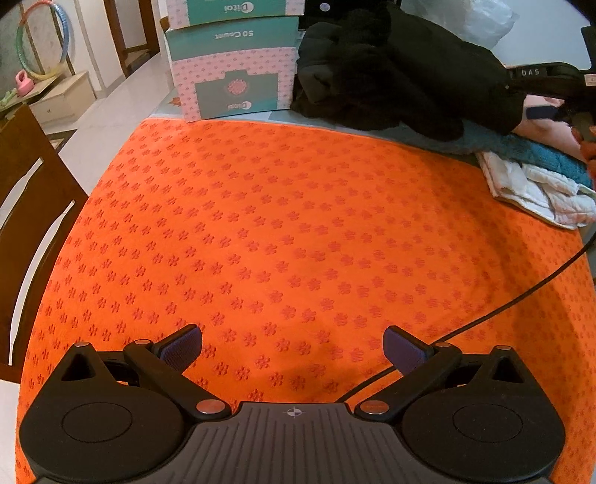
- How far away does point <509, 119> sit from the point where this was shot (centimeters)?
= 24.1
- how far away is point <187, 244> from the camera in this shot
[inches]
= 10.2
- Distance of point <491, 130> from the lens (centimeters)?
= 27.6
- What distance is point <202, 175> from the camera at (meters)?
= 0.301
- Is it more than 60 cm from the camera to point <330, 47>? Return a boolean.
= False
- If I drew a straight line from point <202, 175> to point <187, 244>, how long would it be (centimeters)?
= 9.3
